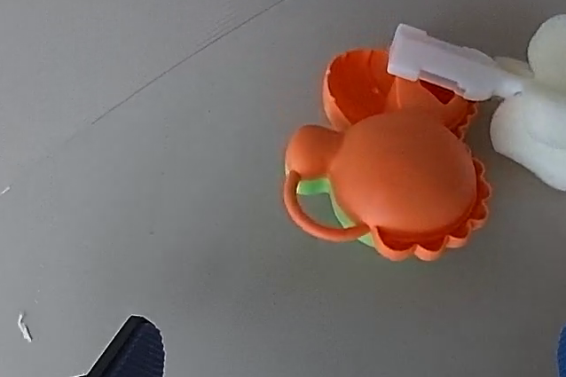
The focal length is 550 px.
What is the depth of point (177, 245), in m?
0.149
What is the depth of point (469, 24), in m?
0.198
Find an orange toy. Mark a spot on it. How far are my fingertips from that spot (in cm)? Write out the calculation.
Where the fingertips would meet: at (363, 332), depth ≈ 13.1 cm
Orange toy: at (407, 188), depth ≈ 13.0 cm
Forward = object depth − fingertip depth = 13.0 − 13.1 = -0.1 cm
Right of the fingertips ≈ 1.0 cm
Down from the fingertips ≈ -3.5 cm
Distance = √(forward² + right² + down²) = √((-0.1)² + 1.0² + (-3.5)²) = 3.6 cm
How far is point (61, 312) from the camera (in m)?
0.137
